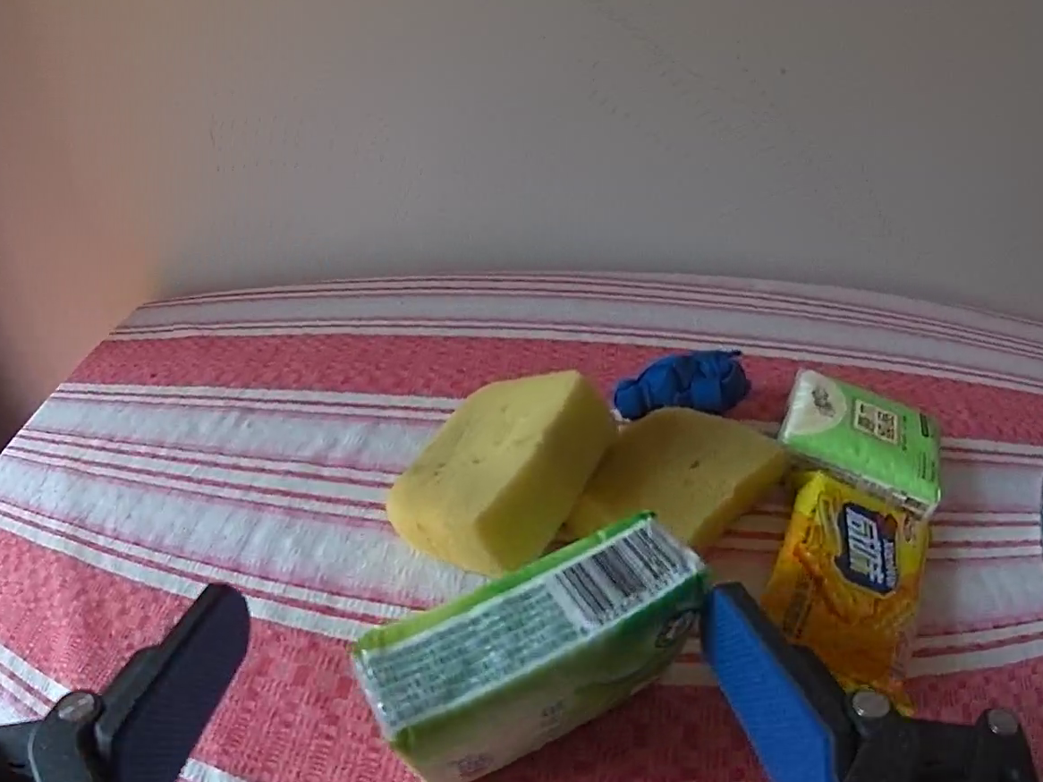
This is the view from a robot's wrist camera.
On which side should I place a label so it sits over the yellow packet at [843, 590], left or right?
right
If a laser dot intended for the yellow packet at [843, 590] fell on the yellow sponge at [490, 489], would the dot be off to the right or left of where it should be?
left
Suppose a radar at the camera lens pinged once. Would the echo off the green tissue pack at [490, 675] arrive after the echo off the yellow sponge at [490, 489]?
no
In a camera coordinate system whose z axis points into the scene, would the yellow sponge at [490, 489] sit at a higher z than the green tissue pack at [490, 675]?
yes
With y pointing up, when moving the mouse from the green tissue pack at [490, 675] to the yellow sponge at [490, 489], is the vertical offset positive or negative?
positive
